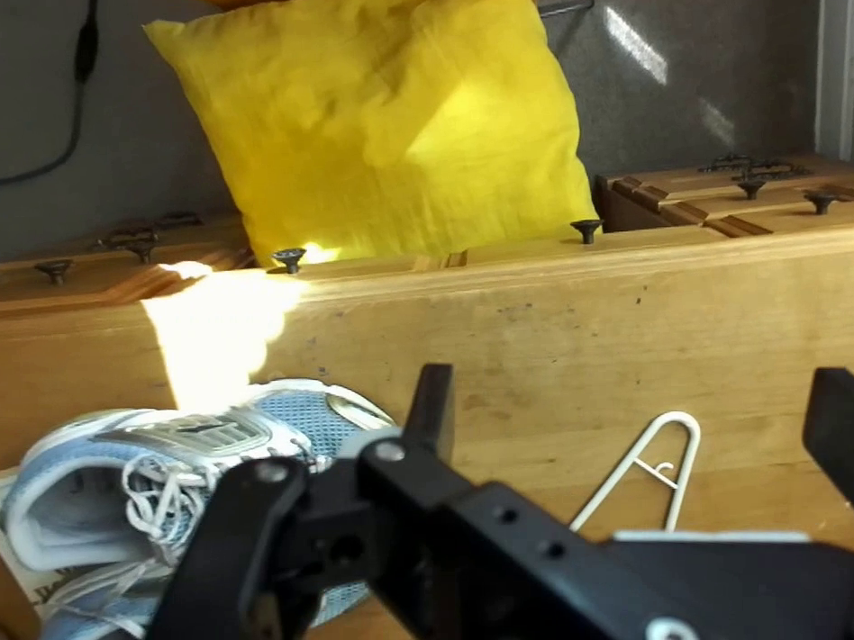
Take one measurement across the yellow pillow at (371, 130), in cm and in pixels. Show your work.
Physical size ≈ 41.1 cm
Opposite edges: (204, 130), (579, 130)
Size in pixels = 579 − 204 = 375 px
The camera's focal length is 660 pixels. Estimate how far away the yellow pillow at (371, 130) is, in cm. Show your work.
Depth = focal length × physical size / size in pixels = 660 × 41.1 / 375 = 72.3 cm
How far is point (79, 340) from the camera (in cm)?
50.8
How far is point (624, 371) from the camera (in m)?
0.536
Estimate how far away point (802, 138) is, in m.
1.261
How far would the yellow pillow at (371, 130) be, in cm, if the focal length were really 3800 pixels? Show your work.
Depth = focal length × physical size / size in pixels = 3800 × 41.1 / 375 = 416.5 cm
